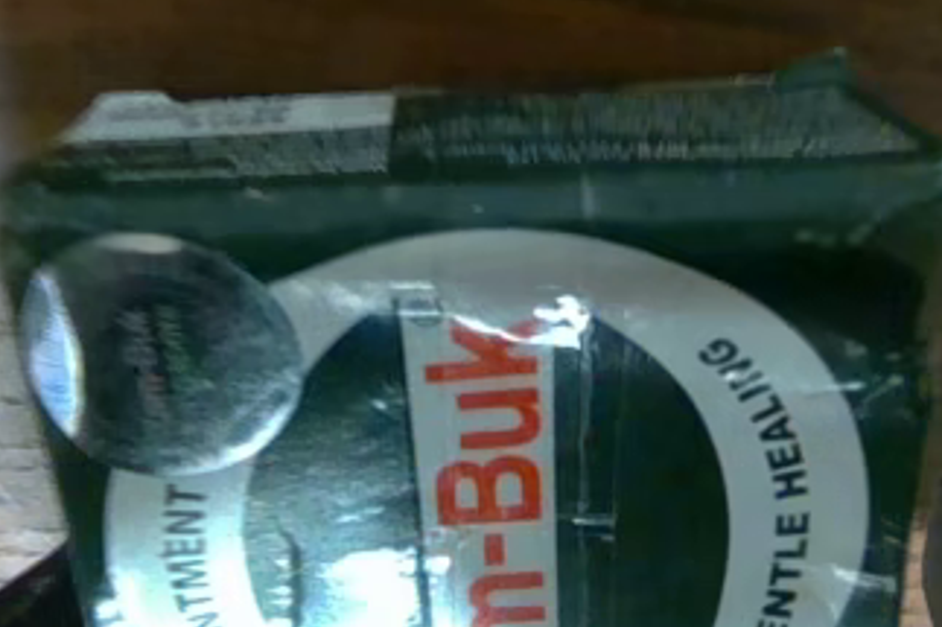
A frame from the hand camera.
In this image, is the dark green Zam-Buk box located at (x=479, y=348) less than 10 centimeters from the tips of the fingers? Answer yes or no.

Yes.

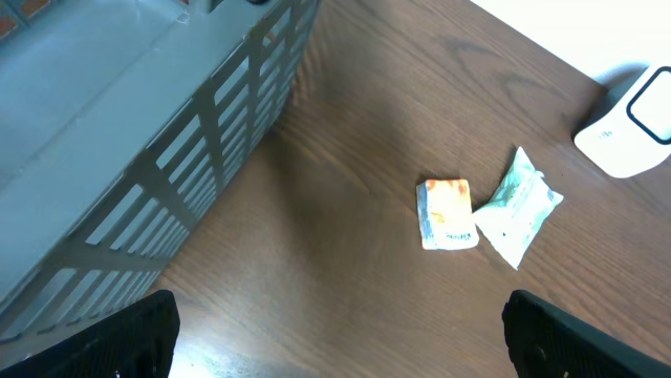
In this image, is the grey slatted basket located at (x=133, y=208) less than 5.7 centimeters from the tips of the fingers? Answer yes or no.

No.

